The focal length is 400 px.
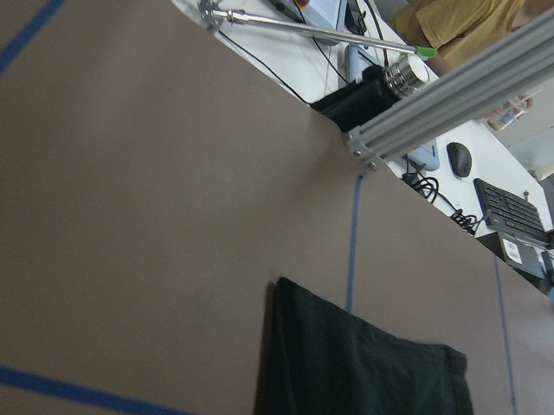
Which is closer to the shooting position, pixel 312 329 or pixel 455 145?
pixel 312 329

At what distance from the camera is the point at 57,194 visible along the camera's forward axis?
0.969ft

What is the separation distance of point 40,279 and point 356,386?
30.5 cm

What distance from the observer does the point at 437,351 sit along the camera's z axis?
527 mm

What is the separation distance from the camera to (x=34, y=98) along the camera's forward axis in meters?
0.309

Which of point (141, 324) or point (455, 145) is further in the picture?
point (455, 145)

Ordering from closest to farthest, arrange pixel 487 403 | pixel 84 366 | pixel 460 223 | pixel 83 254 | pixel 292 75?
pixel 84 366 < pixel 83 254 < pixel 487 403 < pixel 292 75 < pixel 460 223

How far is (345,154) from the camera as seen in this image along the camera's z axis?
556mm

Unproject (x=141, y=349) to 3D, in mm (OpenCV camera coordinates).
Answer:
(-99, 102, 294)

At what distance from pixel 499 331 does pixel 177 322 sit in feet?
1.917

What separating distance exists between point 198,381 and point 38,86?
0.263 meters

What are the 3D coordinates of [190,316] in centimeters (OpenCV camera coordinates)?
(-7.1, 8.7, 32.7)

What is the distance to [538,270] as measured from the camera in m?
1.017

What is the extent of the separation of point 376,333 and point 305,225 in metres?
0.150

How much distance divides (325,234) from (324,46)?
53.3 centimetres

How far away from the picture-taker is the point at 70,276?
281 millimetres

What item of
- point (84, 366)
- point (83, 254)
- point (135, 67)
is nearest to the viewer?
point (84, 366)

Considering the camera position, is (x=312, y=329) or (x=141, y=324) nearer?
(x=141, y=324)

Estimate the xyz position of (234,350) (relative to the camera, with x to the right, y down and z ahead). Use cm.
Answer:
(-3.7, 12.0, 34.2)

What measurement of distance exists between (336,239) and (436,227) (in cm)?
25.5

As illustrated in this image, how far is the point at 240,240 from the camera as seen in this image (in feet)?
1.273

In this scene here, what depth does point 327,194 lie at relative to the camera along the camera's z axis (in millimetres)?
500

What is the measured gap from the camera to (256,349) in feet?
1.171
